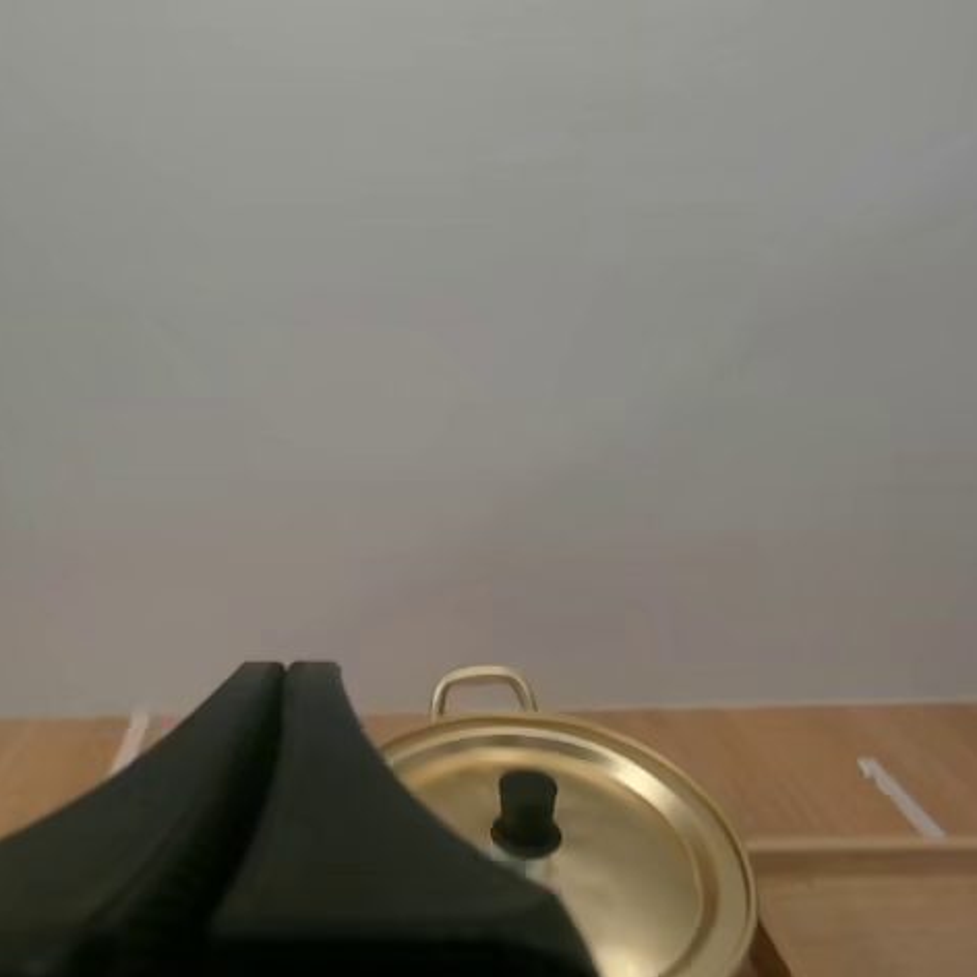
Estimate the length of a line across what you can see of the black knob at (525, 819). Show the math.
Actual size ≈ 3.2 cm
Opposite edges: (525, 771), (525, 857)
Size in the image = 857 − 771 = 86 px
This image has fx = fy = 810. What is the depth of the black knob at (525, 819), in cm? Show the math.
Depth = focal length × actual size ÷ size in the image = 810 × 3.2 ÷ 86 = 30.1 cm
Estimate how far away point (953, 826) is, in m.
0.426
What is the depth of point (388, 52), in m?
0.396
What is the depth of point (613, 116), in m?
0.407
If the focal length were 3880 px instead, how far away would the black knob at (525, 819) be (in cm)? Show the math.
Depth = focal length × actual size ÷ size in the image = 3880 × 3.2 ÷ 86 = 144.4 cm
